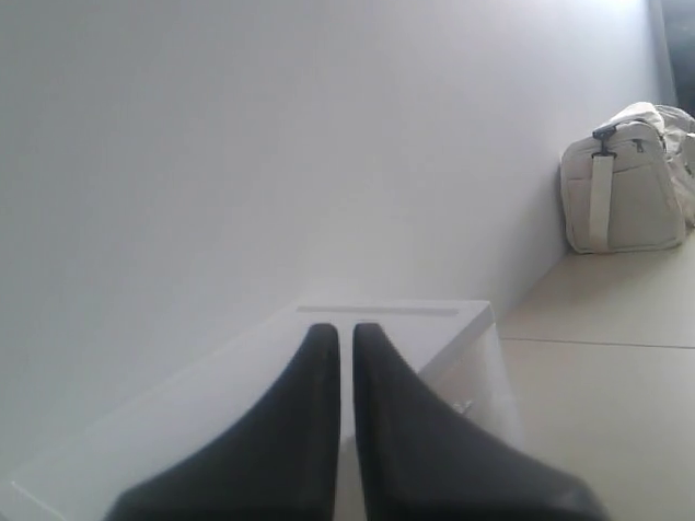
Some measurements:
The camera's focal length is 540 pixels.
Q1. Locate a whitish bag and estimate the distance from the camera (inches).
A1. <625, 183>, 46 in

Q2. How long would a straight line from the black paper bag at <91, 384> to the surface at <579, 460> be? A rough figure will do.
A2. There isn't a black paper bag in this view.

